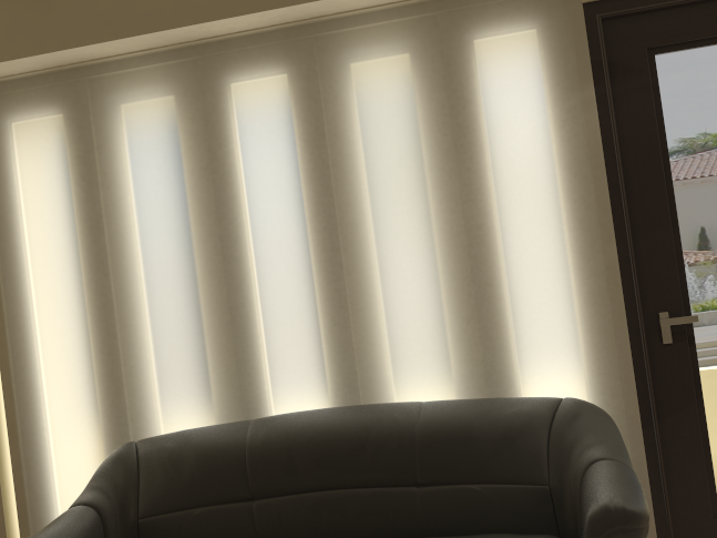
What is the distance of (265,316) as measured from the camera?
4.39 meters

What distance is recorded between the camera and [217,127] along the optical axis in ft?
14.5

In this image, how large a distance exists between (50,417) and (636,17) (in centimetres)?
318

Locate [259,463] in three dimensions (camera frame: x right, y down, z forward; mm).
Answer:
(-397, 780, 3971)

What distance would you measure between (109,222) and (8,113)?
732 mm

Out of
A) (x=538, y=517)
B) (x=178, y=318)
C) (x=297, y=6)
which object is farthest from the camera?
(x=178, y=318)

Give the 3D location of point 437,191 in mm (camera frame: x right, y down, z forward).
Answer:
(338, -333, 4215)

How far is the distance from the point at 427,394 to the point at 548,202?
0.97m

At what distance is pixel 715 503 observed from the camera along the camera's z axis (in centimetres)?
406

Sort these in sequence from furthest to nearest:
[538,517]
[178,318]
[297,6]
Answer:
[178,318], [297,6], [538,517]

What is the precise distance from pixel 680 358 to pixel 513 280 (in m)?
0.75

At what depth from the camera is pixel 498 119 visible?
13.6ft

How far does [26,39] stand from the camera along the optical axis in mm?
4303

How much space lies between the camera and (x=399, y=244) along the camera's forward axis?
4257 mm

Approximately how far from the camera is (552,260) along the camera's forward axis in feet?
13.5

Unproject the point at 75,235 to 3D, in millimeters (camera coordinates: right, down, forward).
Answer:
(-1316, -155, 4574)

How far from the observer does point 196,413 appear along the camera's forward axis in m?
4.47

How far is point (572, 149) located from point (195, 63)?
172cm

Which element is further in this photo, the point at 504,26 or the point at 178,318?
the point at 178,318

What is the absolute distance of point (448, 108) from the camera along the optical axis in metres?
4.20

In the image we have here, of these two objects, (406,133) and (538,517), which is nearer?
(538,517)

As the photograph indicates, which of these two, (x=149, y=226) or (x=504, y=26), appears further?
(x=149, y=226)

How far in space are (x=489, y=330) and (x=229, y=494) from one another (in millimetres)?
1270
